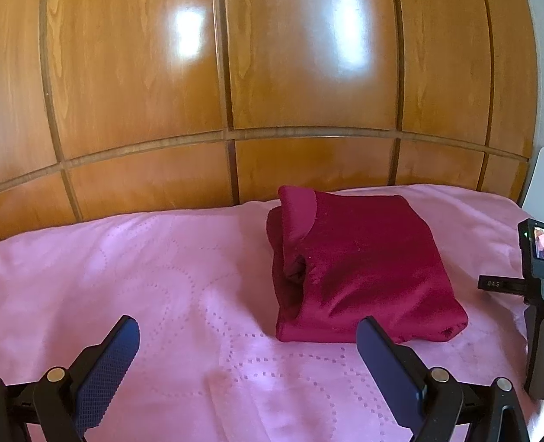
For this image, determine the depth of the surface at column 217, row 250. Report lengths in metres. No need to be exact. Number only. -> 0.38
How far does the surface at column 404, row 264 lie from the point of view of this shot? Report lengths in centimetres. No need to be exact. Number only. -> 26
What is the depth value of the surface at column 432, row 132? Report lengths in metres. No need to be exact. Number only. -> 0.59
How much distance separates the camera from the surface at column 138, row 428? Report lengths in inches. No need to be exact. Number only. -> 6
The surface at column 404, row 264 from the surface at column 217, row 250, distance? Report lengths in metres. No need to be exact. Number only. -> 0.25
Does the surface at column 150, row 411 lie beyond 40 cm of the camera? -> No
